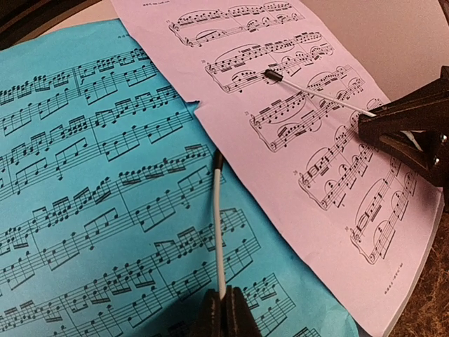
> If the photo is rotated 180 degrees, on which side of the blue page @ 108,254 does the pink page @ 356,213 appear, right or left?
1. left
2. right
1
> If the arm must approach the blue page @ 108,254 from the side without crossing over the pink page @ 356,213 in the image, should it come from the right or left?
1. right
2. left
2
